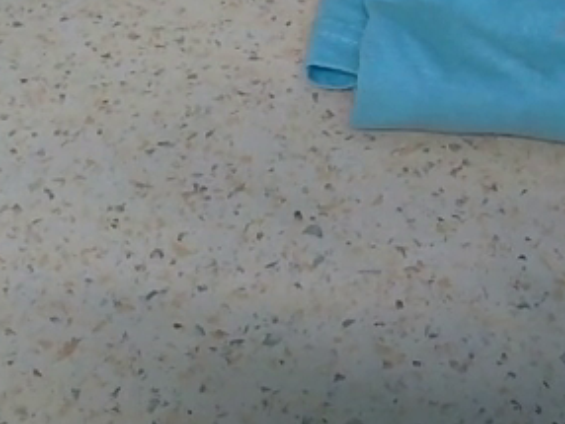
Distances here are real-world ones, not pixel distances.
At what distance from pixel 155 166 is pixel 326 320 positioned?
0.071 meters

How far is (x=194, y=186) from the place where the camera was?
22.8 cm

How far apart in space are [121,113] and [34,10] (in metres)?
0.062

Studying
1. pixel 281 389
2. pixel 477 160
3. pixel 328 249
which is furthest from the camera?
pixel 477 160

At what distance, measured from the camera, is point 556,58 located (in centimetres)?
23.0

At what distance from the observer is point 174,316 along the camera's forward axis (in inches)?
7.96

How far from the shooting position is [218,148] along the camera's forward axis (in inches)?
9.30

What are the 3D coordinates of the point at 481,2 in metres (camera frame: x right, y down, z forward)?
(0.069, -0.073, 0.260)

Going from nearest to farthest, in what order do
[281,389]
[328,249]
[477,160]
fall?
[281,389] → [328,249] → [477,160]

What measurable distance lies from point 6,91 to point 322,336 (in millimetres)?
130

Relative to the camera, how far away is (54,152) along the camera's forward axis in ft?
0.768

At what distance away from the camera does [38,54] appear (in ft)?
0.854

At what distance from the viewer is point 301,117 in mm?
245

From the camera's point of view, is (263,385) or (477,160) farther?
(477,160)

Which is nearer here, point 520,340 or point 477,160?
point 520,340

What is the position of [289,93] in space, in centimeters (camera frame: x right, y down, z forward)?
(0.2, -3.9, 25.1)

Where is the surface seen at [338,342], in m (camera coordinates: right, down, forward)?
(0.014, 0.033, 0.198)

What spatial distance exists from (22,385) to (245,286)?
0.192 feet

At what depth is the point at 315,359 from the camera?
0.640 ft

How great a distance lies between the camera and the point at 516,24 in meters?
0.247

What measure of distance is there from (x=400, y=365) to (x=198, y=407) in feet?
0.163

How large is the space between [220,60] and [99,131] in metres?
0.048

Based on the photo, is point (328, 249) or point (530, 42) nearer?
point (328, 249)
